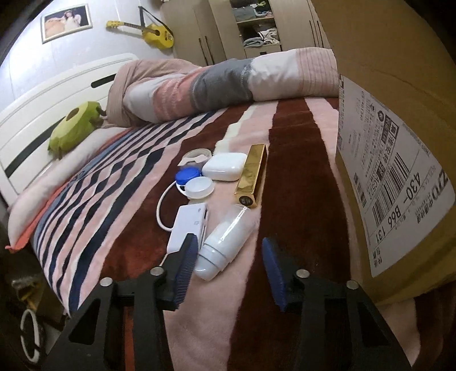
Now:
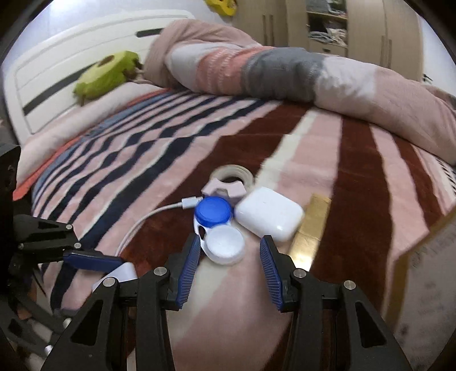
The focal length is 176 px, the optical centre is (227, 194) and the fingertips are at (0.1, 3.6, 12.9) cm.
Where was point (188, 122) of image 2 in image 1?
[157, 142]
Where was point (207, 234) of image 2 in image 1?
[186, 185]
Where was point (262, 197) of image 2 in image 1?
[219, 157]
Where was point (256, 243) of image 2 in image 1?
[221, 183]
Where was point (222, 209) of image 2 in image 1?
[193, 171]
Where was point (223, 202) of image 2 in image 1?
[193, 169]
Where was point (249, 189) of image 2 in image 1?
[209, 157]
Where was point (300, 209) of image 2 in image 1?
[245, 155]
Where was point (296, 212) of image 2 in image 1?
[243, 157]
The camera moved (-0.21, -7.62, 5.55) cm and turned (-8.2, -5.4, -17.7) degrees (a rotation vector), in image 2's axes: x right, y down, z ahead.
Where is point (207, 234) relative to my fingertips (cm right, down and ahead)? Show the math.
Match in image 1: (186, 185)
Lens distortion: small
With the camera's turn undone = (186, 185) rotated by (8.2, 5.4, 17.7) degrees = (211, 150)
Shift in y = 150 - 234 = -84 px
Pixels from centre = 150 - 194 = -44 px
Depth = (focal length * move down - pixels from centre * move ahead) / shift = (176 * (-7.62) - (-44) * 5.55) / (-84) = (-1341.12 - (-244.2)) / (-84) = -1096.92 / (-84) = 13.1 cm
Right of the camera = (x - centre x) * depth / focal length = (207 - 227) * 13.1 / 176 = -1.5 cm
Down from the camera = (y - centre y) * depth / focal length = (234 - 194) * 13.1 / 176 = 3.0 cm
Offset = (right, down, depth) - fingertips = (-1.5, 3.0, 13.1) - (0.1, 3.6, 12.9) = (-1.6, -0.6, 0.2) cm
Would the fingertips close on that exact spot? yes
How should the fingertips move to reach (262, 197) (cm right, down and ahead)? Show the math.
Match in image 1: (219, 157)
Lens distortion: small
With the camera's turn undone = (219, 157) rotated by (8.2, 5.4, 17.7) degrees = (252, 132)
Shift in y = 132 - 197 = -65 px
Pixels from centre = 132 - 194 = -62 px
Depth = (focal length * move down - pixels from centre * move ahead) / shift = (176 * (-7.62) - (-62) * 5.55) / (-65) = (-1341.12 - (-344.1)) / (-65) = -997.02 / (-65) = 15.3 cm
Right of the camera = (x - centre x) * depth / focal length = (262 - 227) * 15.3 / 176 = 3.0 cm
Down from the camera = (y - centre y) * depth / focal length = (197 - 194) * 15.3 / 176 = 0.3 cm
Offset = (right, down, depth) - fingertips = (3.0, 0.3, 15.3) - (0.1, 3.6, 12.9) = (2.9, -3.3, 2.4) cm
Would the fingertips close on that exact spot? no
